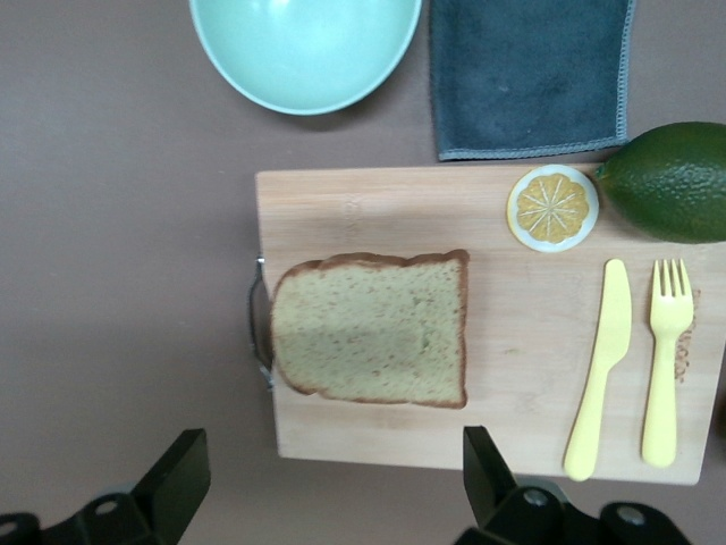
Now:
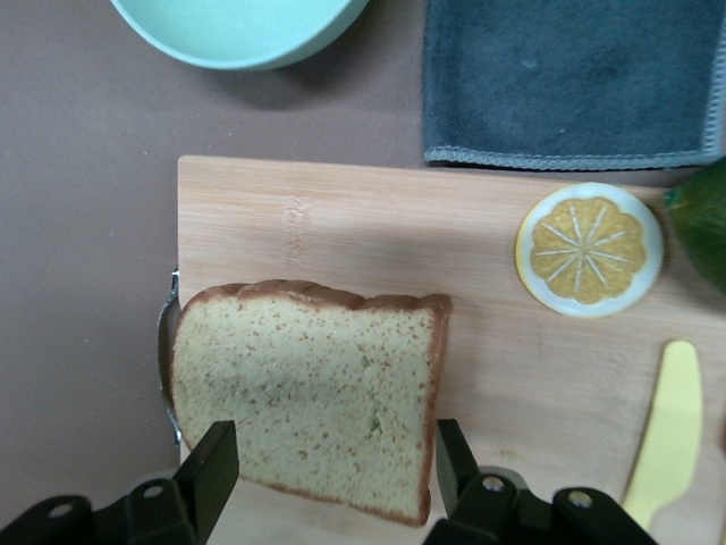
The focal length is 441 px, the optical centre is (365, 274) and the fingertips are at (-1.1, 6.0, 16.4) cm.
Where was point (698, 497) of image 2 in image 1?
[632, 357]
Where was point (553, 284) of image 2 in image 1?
[533, 233]
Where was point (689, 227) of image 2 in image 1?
[610, 189]
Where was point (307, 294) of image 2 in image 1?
[371, 260]
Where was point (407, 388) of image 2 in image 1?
[445, 314]
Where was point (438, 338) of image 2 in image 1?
[464, 278]
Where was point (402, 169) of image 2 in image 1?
[425, 167]
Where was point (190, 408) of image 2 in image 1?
[288, 355]
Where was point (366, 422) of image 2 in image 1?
[420, 343]
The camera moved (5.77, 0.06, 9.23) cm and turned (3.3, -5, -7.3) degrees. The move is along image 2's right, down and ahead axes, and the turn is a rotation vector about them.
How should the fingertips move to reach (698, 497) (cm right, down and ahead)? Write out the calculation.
Same point in image 1: (632, 357)
Lens distortion: small
With the camera's turn undone = (632, 357) rotated by (-3.3, 5, 7.3) degrees = (677, 428)
Parallax in y = 428 - 497 = -69 px
Pixels from centre = 428 - 274 = 154 px
Depth = (focal length * move down - pixels from centre * move ahead) / parallax = (441 * 0.06 - 154 * 9.23) / (-69) = (26.46 - 1421.42) / (-69) = -1394.96 / (-69) = 20.2 cm
Right of the camera ~ 15.4 cm
Down from the camera ~ 10.4 cm
Offset = (right, down, depth) - fingertips = (15.4, 10.4, 20.2) - (-1.1, 6.0, 16.4) = (16.5, 4.4, 3.8) cm
Is that point where the fingertips would close? no
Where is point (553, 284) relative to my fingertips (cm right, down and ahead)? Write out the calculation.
Same point in image 1: (533, 233)
Lens distortion: small
With the camera's turn undone = (533, 233) rotated by (-3.3, 5, 7.3) degrees = (581, 282)
Parallax in x = 581 - 553 = 28 px
Pixels from centre = 581 - 365 = 216 px
Depth = (focal length * move right - pixels from centre * move ahead) / parallax = (441 * 5.77 - 216 * 9.23) / 28 = (2544.57 - 1993.68) / 28 = 550.89 / 28 = 19.7 cm
Right of the camera = (x - centre x) * depth / focal length = (553 - 365) * 19.7 / 441 = 8.4 cm
Down from the camera = (y - centre y) * depth / focal length = (284 - 274) * 19.7 / 441 = 0.4 cm
Offset = (right, down, depth) - fingertips = (8.4, 0.4, 19.7) - (-1.1, 6.0, 16.4) = (9.5, -5.6, 3.3) cm
Is that point where the fingertips would close? no
